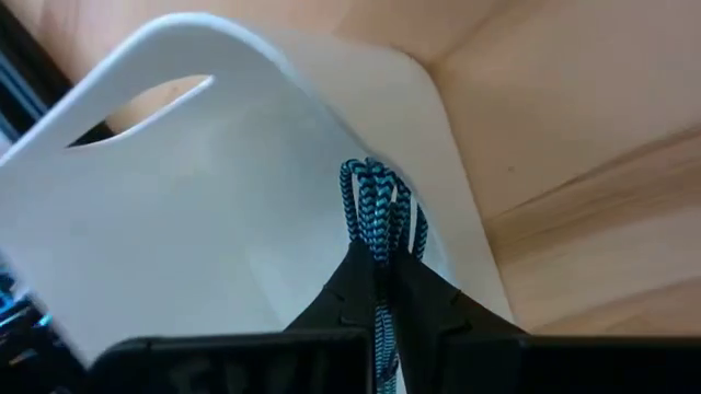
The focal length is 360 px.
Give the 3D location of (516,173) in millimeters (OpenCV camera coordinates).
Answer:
(55, -10, 120)

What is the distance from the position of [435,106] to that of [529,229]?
0.181 ft

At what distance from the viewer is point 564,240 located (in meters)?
0.12

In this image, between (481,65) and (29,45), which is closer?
(481,65)

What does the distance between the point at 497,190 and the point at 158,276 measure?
0.568 ft

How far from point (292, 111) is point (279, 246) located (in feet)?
0.23

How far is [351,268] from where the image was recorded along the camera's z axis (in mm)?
88

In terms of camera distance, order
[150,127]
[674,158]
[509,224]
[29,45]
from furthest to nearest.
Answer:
[29,45] → [150,127] → [509,224] → [674,158]

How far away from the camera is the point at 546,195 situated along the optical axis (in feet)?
0.39

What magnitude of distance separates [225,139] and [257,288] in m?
0.09

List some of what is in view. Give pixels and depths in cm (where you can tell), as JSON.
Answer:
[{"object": "teal braided cable", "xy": [377, 213]}, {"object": "white bin", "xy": [164, 208], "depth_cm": 18.3}]

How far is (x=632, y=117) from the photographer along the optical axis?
9.9 cm

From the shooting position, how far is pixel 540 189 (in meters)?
0.12

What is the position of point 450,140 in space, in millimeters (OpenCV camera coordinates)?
(33, -21, 121)

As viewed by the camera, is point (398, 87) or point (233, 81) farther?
point (233, 81)

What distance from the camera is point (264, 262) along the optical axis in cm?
19.0

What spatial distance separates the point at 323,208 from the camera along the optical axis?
0.16 m

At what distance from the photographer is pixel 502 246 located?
13.4cm
